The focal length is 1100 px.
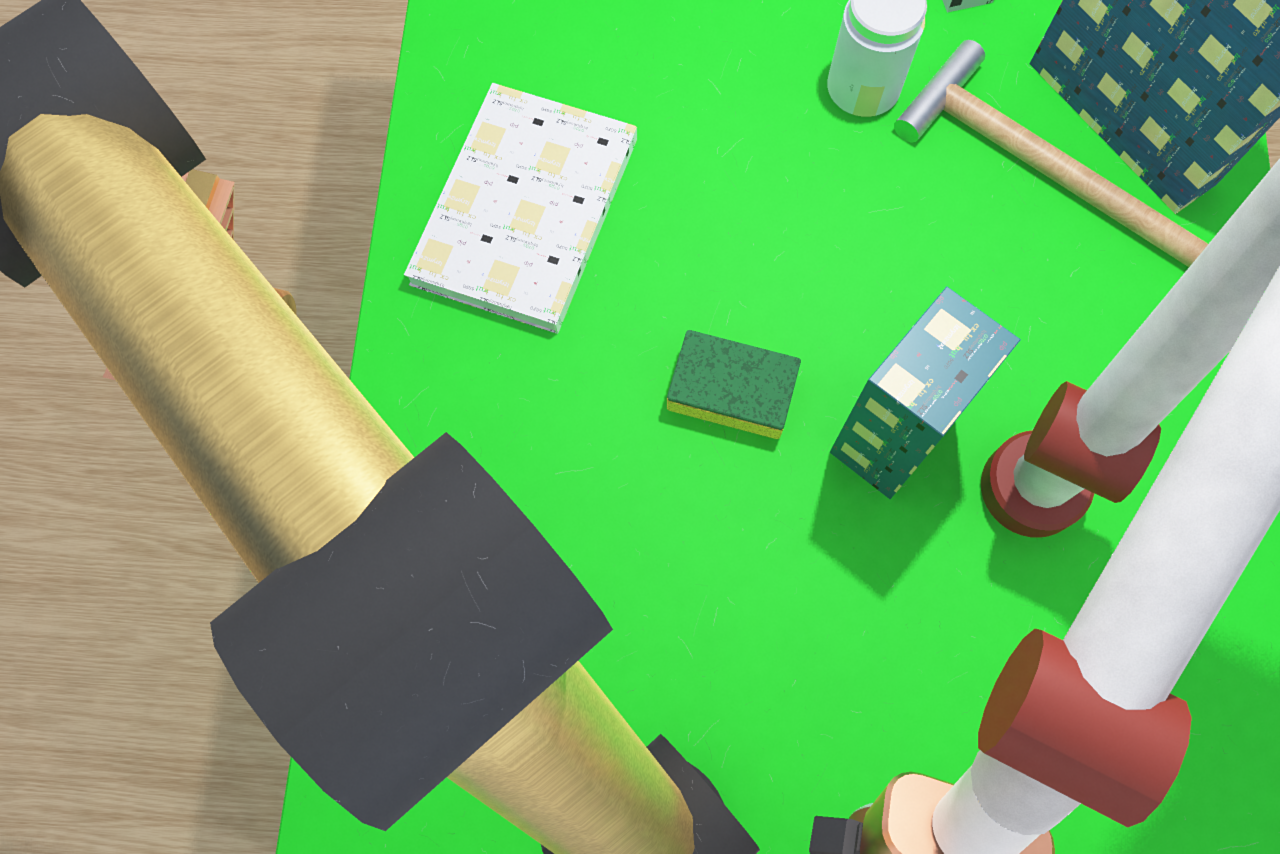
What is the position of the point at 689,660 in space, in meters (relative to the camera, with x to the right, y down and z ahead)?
(0.040, 0.186, 0.877)

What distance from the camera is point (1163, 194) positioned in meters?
0.99

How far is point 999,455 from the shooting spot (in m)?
0.89

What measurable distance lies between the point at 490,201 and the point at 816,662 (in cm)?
48.7

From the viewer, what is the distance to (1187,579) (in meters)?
0.47

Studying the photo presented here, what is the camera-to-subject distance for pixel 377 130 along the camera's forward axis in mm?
1864

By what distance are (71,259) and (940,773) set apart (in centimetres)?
70.4

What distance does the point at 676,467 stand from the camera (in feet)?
3.04

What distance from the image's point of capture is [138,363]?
396mm

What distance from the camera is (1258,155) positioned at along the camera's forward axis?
3.320 feet

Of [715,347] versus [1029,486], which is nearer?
[1029,486]

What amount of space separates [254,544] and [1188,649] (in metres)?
0.39

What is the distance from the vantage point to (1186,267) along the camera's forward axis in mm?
978

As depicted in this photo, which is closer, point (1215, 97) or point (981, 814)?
point (981, 814)

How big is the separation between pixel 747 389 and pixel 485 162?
1.049 ft

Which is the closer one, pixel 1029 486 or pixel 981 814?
pixel 981 814

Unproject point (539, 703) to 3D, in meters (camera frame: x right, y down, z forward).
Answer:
(-0.036, 0.099, 0.393)
